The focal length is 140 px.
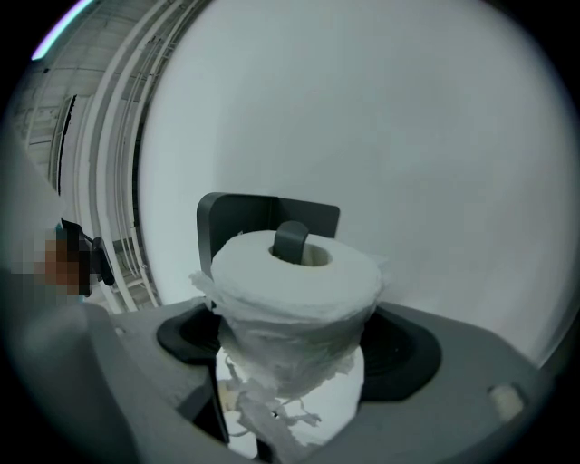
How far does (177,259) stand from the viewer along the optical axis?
39.5 cm

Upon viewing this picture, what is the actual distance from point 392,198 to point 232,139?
260mm

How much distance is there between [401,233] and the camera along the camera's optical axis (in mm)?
126

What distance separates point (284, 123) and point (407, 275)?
249 millimetres

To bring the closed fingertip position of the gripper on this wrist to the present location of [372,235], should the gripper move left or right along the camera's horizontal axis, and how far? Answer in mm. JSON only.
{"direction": "right", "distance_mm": 100}

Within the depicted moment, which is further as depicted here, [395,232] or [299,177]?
[299,177]

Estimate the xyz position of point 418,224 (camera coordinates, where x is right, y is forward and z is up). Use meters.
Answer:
(0.138, 0.116, 0.008)

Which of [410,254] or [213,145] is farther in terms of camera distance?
[213,145]

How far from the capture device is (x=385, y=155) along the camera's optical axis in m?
0.119

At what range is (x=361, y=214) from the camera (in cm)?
14.3

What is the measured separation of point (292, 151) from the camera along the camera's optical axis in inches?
6.45

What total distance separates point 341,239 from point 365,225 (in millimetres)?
33

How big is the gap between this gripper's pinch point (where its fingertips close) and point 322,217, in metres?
0.099

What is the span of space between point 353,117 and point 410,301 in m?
0.234

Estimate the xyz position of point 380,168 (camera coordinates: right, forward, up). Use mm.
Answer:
(97, 125, 68)

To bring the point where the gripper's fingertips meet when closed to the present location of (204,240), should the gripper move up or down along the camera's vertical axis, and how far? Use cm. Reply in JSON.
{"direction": "up", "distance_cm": 4.5}

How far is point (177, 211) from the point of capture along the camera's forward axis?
0.333 metres

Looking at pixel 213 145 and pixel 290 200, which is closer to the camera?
pixel 290 200

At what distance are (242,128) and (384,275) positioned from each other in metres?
0.304

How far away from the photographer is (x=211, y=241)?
0.107 metres

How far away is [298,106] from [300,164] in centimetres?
8.5

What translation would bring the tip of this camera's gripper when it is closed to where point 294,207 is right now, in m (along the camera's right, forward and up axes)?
(0.012, 0.069, 0.083)

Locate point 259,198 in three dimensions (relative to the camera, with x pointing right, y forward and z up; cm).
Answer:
(-3.6, 15.6, 3.8)

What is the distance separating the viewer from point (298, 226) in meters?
0.097

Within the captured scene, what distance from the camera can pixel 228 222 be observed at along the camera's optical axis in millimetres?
120
